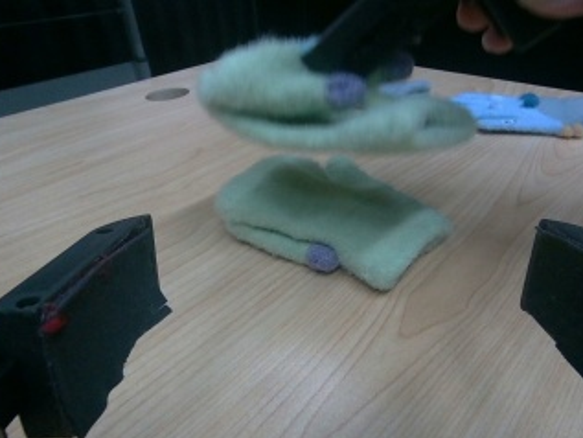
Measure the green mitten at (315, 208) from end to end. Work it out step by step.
Actual size ≈ 11.1 cm
Edge pixels: (233, 179), (429, 248)
Apparent size = √((429 - 233)² + (248 - 179)²) = 208 px
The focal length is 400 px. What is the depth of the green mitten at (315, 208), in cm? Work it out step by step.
Depth = focal length · actual size / apparent size = 400 · 11.1 / 208 = 21.3 cm
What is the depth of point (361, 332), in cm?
16.4
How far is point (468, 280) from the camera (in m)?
0.185
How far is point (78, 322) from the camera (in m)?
0.066
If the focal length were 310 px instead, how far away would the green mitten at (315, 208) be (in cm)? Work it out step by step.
Depth = focal length · actual size / apparent size = 310 · 11.1 / 208 = 16.5 cm
